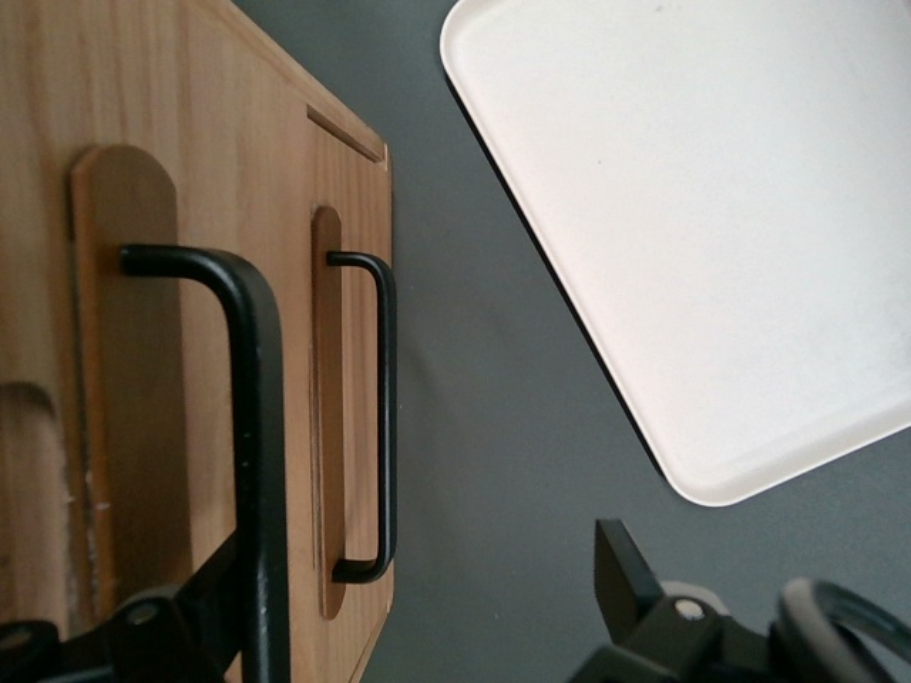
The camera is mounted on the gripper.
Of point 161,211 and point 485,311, point 161,211 is higher.
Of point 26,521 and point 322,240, point 322,240 is lower.
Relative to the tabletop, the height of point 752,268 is 0 inches.
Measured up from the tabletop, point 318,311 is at 6 inches.
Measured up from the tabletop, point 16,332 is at 12 inches.
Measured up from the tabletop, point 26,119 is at 11 inches.
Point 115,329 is 11 inches above the tabletop.
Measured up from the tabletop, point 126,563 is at 11 inches.
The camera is 15 inches above the tabletop.
